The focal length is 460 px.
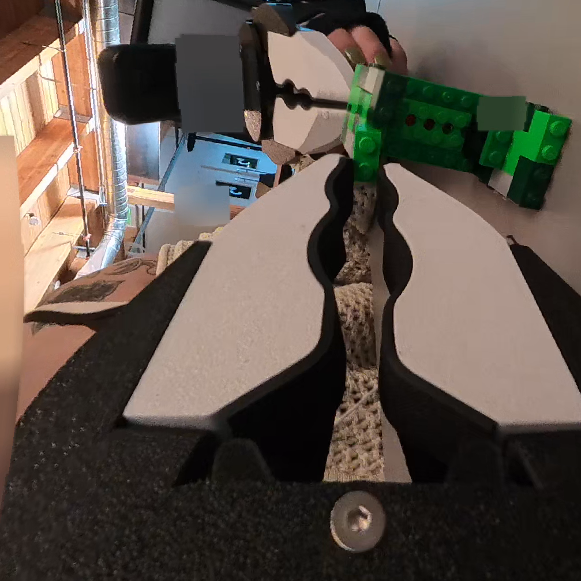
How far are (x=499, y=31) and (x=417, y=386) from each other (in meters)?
0.192

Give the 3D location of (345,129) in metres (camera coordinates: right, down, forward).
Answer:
(0.021, -0.061, 0.165)

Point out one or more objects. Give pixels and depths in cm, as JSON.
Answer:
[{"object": "assembly", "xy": [445, 126], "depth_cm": 15.8}]

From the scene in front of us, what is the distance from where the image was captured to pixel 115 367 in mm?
78

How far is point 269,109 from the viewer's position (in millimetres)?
267

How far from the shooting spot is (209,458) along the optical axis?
69 millimetres

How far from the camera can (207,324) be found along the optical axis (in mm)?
82

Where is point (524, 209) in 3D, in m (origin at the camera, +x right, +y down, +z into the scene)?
(0.085, -0.029, 0.153)

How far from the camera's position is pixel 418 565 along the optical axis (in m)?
0.051

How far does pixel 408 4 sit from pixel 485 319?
393 mm

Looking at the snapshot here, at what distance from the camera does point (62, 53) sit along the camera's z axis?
4496mm

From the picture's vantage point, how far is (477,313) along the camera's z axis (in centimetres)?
7.7

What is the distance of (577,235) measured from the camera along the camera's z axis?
0.408 ft
